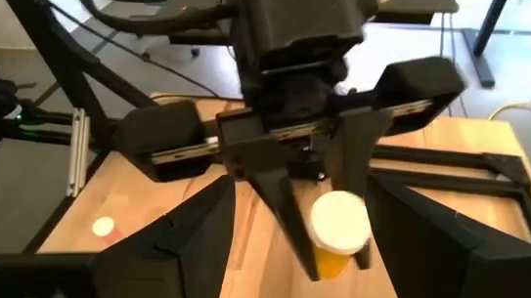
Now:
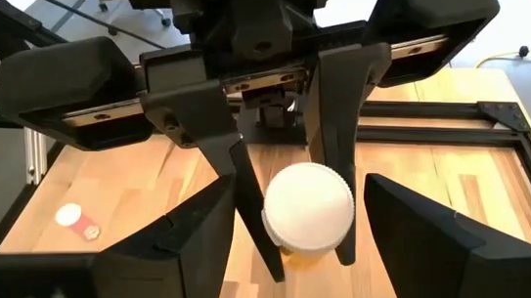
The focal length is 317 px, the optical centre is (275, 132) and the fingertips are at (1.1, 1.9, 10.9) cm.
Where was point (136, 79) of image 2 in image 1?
[205, 129]
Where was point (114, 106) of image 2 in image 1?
[188, 149]
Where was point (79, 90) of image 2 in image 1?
[175, 139]
